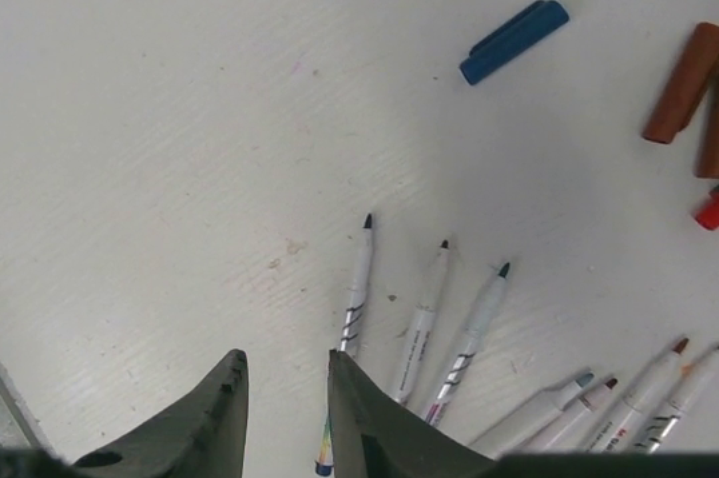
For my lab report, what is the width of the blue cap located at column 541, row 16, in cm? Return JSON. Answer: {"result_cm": 1.4}
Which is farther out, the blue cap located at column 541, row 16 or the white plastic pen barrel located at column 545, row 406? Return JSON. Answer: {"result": "white plastic pen barrel"}
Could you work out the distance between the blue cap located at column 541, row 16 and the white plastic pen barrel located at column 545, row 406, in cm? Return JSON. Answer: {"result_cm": 16.4}
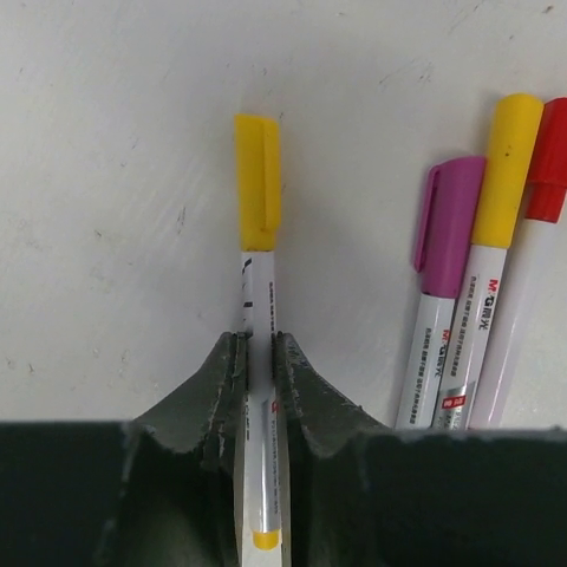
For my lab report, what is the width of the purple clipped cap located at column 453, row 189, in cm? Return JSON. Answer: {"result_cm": 1.5}
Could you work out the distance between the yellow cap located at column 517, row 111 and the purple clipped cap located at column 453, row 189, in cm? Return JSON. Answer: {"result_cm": 2.6}
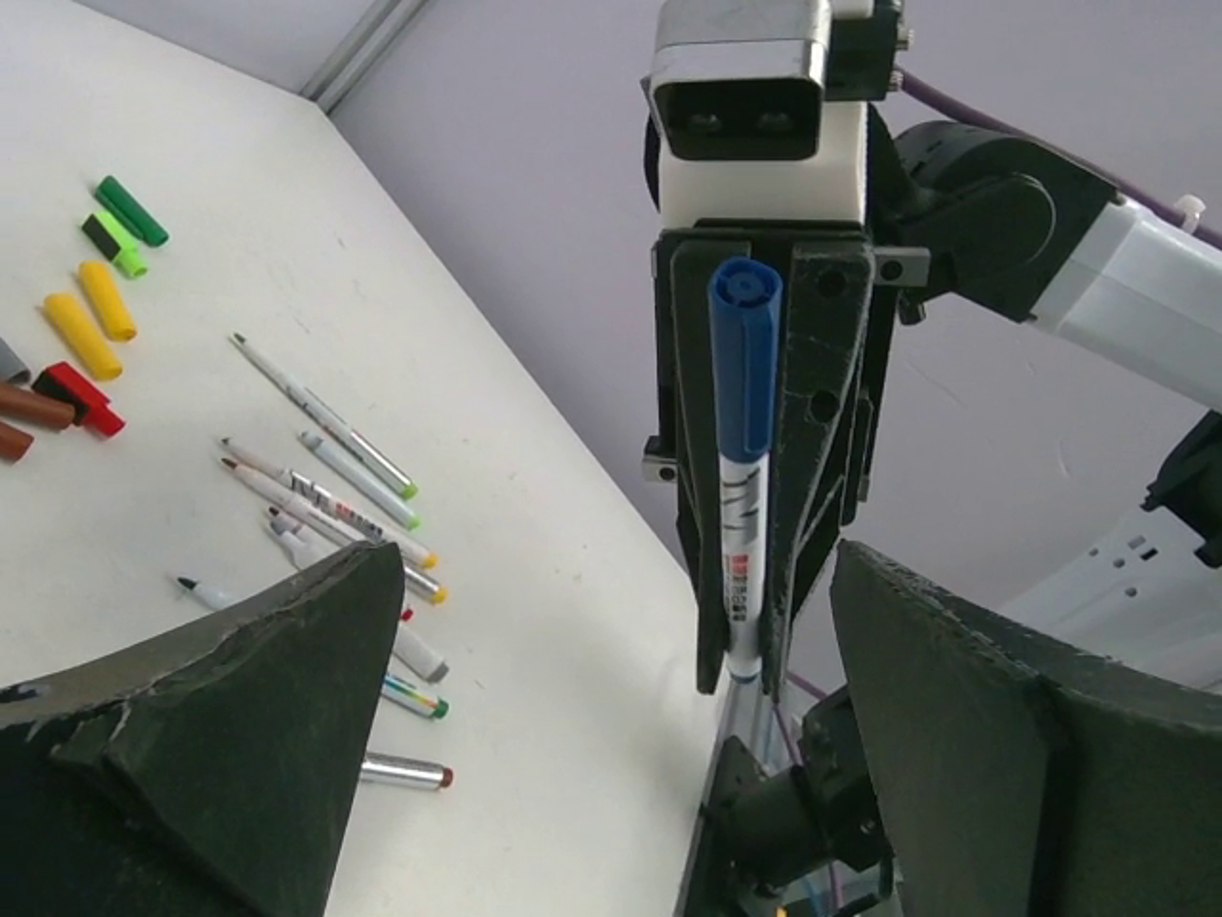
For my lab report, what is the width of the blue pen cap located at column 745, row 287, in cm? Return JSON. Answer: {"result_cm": 1.1}
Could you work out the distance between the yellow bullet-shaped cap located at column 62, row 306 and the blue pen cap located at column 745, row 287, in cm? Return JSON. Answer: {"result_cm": 33.5}
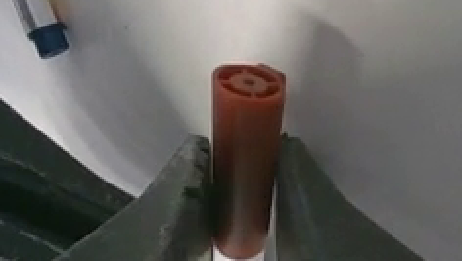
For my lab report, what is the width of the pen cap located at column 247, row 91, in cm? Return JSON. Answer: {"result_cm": 1.1}
